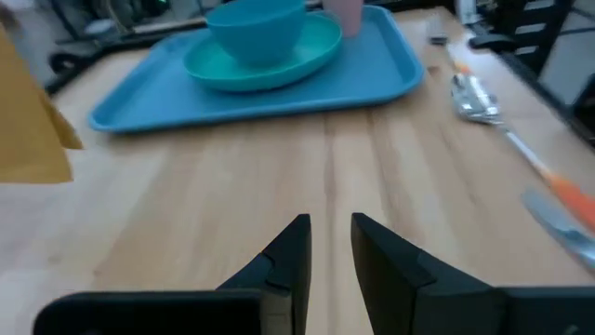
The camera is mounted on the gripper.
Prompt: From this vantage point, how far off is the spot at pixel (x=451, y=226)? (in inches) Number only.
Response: 9.0

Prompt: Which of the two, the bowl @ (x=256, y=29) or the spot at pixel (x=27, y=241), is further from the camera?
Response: bowl @ (x=256, y=29)

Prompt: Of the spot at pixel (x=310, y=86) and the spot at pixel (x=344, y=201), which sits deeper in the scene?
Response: spot at pixel (x=310, y=86)

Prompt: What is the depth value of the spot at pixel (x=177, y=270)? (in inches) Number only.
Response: 9.4

